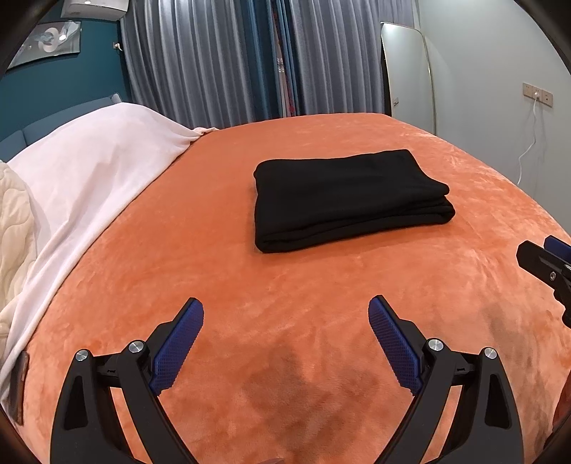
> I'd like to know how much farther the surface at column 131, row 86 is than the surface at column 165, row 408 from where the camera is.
~1.15 metres.
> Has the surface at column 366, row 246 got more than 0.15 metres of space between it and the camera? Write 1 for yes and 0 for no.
1
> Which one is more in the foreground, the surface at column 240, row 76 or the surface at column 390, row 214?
The surface at column 390, row 214.
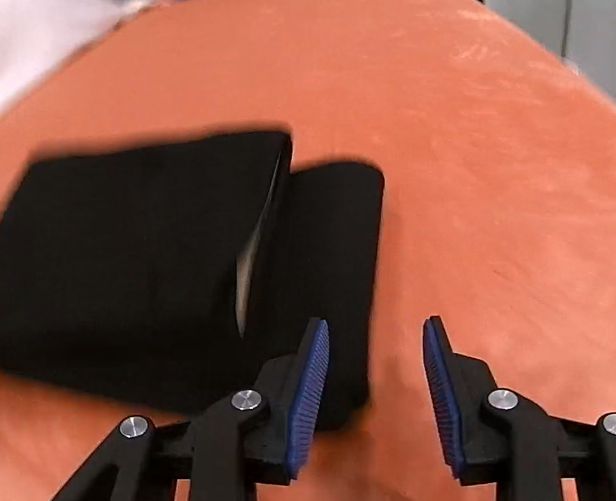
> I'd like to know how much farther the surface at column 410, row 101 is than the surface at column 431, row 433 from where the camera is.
~0.20 metres.
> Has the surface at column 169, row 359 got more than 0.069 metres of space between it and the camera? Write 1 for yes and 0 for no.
1
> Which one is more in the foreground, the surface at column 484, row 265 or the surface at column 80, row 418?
The surface at column 80, row 418.
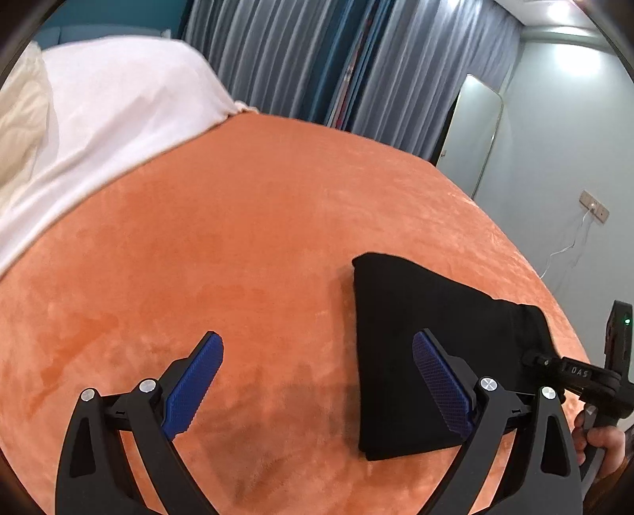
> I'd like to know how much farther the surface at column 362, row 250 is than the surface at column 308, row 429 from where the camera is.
~0.21 metres.
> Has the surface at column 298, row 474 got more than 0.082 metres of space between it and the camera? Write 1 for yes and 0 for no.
1
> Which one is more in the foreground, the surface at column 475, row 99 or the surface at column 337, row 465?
The surface at column 337, row 465.
